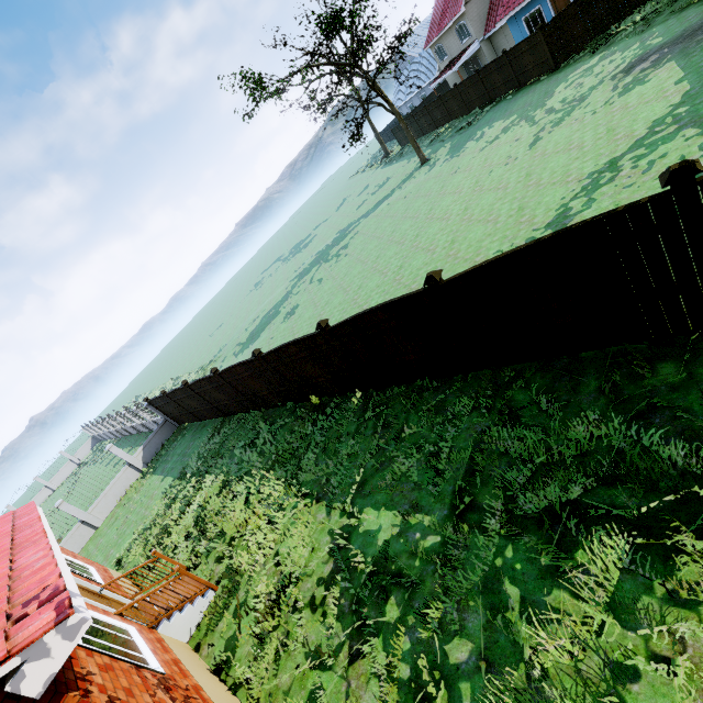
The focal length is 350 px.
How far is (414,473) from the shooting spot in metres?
6.74

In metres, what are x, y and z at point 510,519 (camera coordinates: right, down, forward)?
(2.29, 2.42, 5.07)

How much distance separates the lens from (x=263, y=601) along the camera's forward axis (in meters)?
7.06

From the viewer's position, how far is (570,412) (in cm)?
558

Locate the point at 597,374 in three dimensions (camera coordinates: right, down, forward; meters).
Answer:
(4.00, 0.37, 5.73)

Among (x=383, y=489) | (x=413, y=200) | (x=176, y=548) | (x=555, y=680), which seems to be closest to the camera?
(x=555, y=680)

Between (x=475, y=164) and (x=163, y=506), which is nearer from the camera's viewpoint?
(x=163, y=506)

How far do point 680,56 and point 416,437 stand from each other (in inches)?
607

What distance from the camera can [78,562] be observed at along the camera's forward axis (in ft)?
32.8

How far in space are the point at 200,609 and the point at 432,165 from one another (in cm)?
2788

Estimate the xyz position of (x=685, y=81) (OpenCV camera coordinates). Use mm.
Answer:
(9716, -7834, 10211)

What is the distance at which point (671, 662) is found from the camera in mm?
3252

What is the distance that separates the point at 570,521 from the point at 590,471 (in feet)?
2.44

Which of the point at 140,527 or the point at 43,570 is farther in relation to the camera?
the point at 140,527

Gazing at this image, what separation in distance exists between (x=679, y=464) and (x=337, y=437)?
6.72 metres

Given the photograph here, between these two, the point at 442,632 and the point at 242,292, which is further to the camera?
the point at 242,292

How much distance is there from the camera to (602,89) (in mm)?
14000

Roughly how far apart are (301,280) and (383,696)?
25539 mm

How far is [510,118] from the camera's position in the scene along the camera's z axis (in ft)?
66.3

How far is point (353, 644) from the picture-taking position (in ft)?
17.4

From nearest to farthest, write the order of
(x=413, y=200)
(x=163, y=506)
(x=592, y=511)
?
(x=592, y=511), (x=163, y=506), (x=413, y=200)

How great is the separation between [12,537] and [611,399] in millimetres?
11310

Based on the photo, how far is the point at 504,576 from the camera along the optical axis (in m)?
4.62
